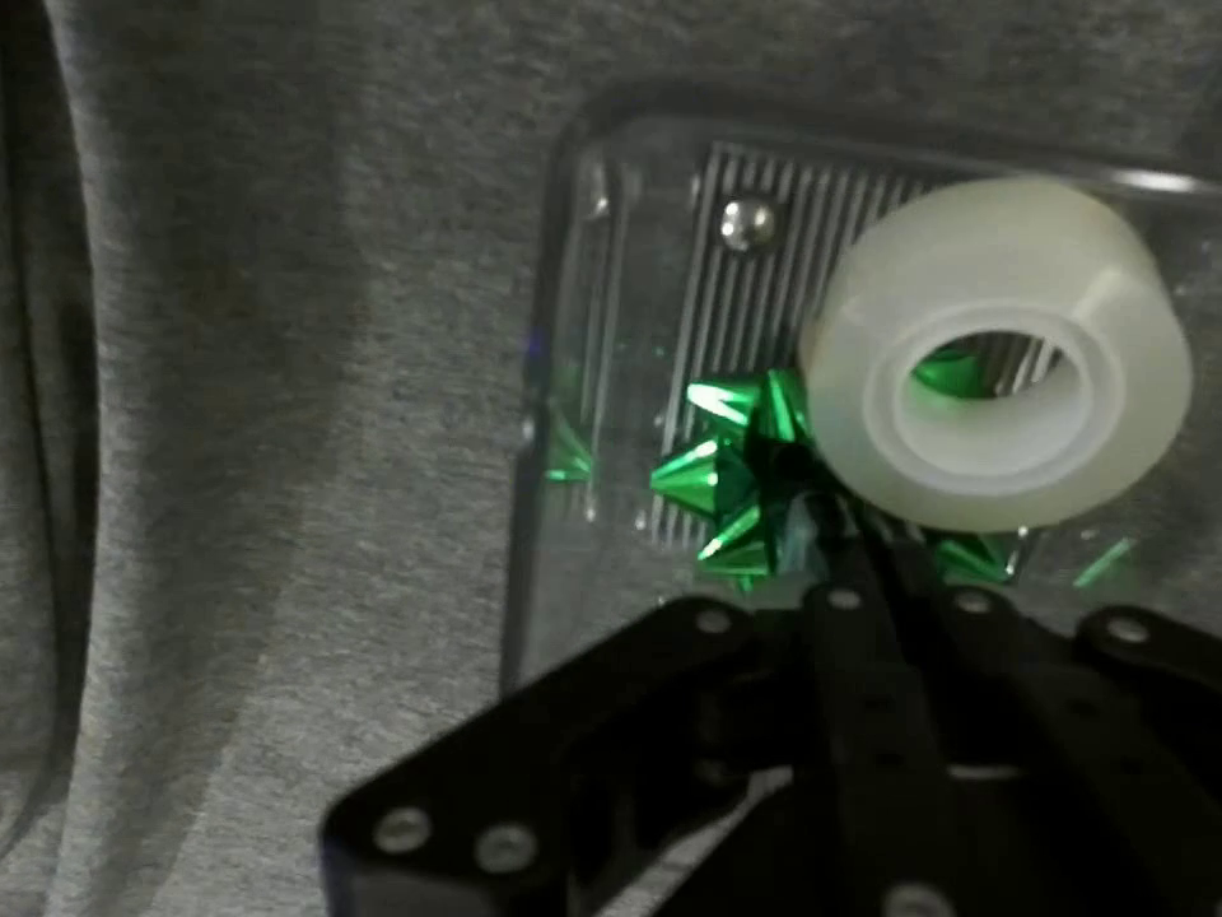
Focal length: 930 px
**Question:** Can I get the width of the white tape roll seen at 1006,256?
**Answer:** About 5.6 cm across.

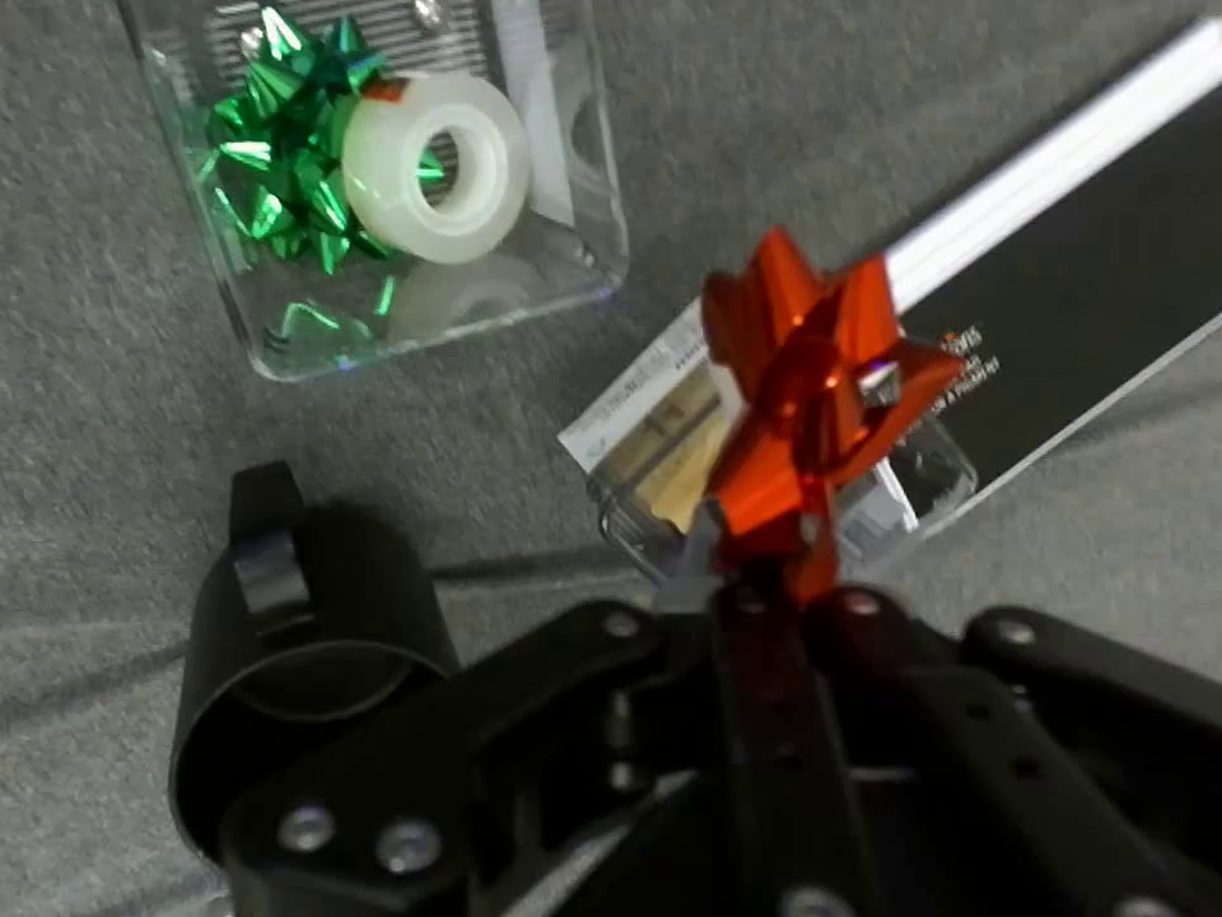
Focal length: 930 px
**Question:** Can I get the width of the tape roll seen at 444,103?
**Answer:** About 5.5 cm across.

